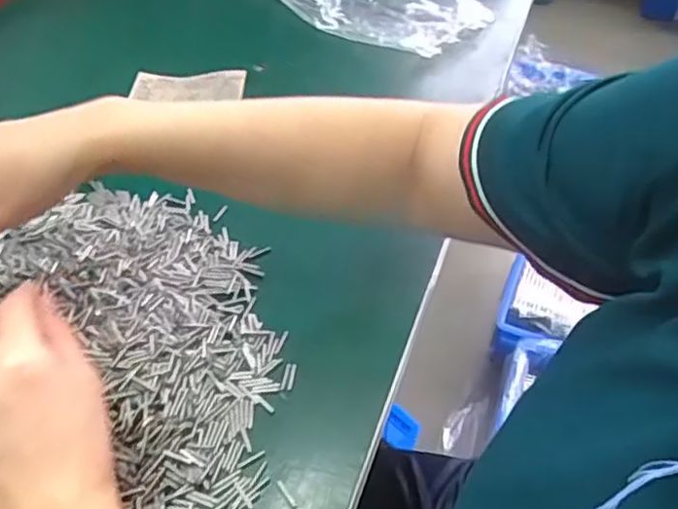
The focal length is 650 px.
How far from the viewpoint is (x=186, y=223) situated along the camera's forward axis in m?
0.501

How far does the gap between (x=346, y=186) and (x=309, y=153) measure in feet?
0.100

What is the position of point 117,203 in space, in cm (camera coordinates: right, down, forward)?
(-17.7, -4.1, 51.7)

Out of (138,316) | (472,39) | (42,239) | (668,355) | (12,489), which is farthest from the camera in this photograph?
(472,39)

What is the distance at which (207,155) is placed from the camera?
1.185ft

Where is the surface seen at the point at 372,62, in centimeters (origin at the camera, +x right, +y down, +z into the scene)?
(3.5, -20.2, 67.2)

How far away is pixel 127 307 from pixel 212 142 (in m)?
0.138

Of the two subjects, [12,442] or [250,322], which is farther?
[250,322]

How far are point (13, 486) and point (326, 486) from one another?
15.9 cm

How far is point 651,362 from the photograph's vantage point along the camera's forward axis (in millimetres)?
233

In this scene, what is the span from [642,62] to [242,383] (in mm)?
2456

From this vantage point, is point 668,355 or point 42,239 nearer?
point 668,355

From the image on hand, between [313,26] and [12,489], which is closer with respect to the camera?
[12,489]

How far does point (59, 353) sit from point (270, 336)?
0.475 feet

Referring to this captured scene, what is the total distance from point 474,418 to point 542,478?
0.944m

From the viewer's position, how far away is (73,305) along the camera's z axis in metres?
0.434

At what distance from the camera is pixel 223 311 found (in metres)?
0.444

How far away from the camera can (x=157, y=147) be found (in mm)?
350

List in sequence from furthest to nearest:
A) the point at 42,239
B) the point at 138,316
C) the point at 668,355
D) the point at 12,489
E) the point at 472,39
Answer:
the point at 472,39 → the point at 42,239 → the point at 138,316 → the point at 12,489 → the point at 668,355

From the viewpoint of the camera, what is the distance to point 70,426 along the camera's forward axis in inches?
11.74

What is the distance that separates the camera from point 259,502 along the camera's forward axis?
0.360 meters

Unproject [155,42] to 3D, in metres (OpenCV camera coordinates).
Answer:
(-0.291, -0.336, 1.008)

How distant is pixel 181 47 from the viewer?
3.307 feet
